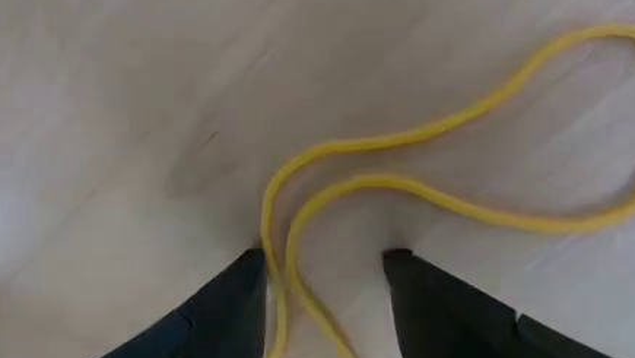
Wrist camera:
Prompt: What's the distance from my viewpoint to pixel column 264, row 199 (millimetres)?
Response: 98 millimetres or so.

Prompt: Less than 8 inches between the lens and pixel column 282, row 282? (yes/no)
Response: yes

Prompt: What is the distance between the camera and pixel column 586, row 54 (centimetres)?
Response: Looks like 8.9 centimetres.

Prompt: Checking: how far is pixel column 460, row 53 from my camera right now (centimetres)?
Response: Looks like 8.9 centimetres.

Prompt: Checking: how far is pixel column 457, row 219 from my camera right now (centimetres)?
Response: 10.0 centimetres, roughly.

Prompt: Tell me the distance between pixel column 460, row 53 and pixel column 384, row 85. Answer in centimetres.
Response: Looks like 1.5 centimetres.

